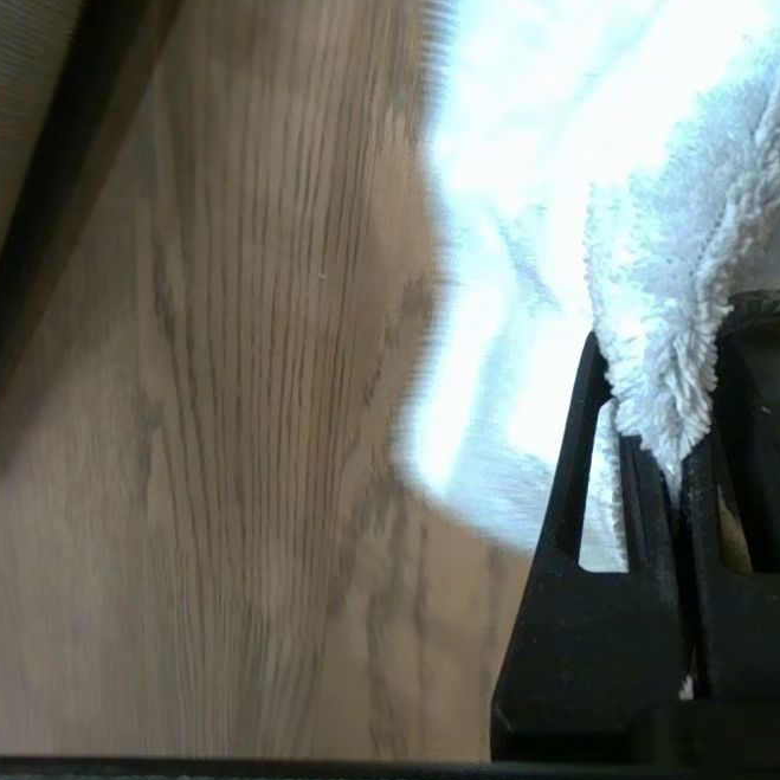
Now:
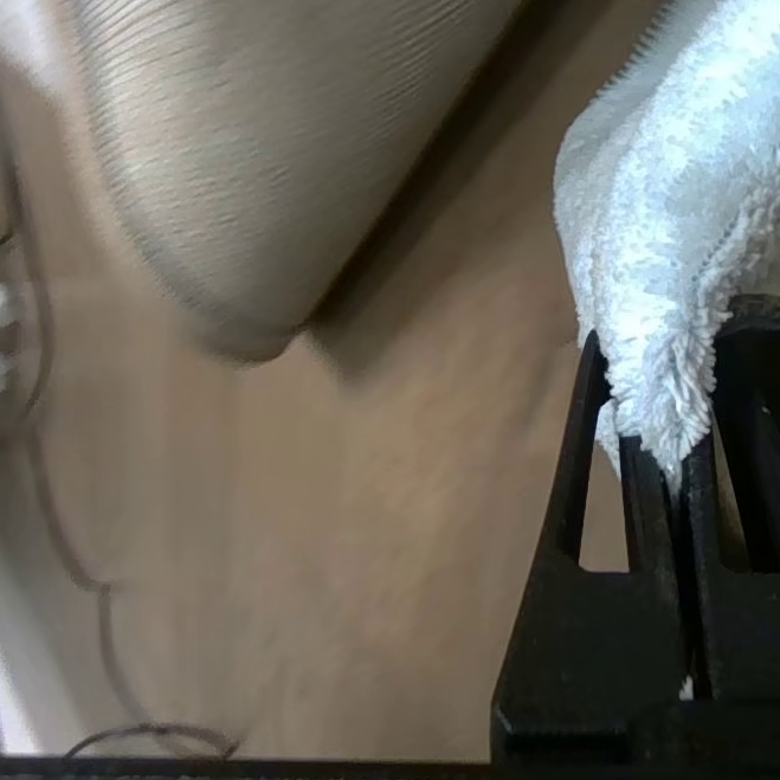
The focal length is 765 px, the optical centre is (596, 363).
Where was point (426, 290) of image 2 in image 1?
[47, 391]
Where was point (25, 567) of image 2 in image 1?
out of view
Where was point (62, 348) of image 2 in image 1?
out of view
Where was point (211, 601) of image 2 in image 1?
out of view
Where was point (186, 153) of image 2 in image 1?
out of view
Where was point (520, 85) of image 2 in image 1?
[75, 215]
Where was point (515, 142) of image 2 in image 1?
[82, 262]
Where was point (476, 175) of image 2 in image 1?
[61, 290]
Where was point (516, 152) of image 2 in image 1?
[85, 270]
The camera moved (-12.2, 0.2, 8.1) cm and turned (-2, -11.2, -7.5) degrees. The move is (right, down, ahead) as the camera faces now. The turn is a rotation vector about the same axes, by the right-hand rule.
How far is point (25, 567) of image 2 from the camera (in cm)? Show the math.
In image 1: out of view, so can't triangulate
Depth by eye ≈ 121.3 cm
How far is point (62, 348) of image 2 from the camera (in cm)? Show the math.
In image 1: out of view, so can't triangulate
Depth by eye ≈ 82.5 cm
